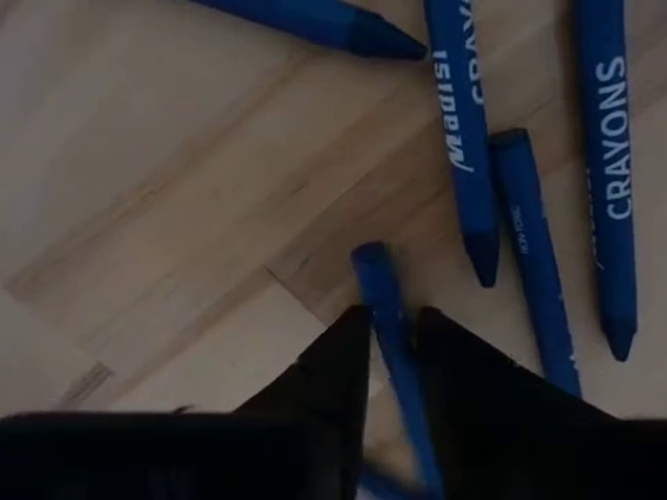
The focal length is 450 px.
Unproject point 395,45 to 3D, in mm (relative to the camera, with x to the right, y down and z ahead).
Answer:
(11, -35, 76)

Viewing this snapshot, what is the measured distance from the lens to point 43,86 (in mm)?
85

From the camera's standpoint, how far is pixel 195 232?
0.096 metres

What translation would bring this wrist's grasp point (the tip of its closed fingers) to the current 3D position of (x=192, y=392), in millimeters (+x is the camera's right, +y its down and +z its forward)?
(-51, 15, 5)

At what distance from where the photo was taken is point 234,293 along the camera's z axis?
10.1 centimetres

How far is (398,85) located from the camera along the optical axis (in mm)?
81

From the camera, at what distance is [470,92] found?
0.078 meters

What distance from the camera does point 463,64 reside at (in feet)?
0.250

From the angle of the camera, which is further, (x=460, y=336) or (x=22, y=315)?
(x=22, y=315)

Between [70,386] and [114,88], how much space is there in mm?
75

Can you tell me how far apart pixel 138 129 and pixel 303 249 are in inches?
1.55

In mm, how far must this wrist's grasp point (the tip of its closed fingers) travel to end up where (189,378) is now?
52

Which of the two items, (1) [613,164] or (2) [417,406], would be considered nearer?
(1) [613,164]

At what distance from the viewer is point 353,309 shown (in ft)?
0.333

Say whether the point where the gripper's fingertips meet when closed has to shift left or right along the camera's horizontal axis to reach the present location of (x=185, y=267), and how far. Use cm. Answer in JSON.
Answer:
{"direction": "left", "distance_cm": 4.8}

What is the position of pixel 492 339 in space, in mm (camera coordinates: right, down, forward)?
(37, 21, 103)

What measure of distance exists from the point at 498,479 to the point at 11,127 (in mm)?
104

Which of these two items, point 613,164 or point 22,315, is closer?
point 613,164

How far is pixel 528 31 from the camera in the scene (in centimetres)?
7.7

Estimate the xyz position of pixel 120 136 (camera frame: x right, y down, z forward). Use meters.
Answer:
(-0.041, -0.022, 0.088)

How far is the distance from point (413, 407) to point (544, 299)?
4.0 cm

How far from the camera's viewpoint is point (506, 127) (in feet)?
0.274

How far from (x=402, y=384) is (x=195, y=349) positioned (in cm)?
4.9
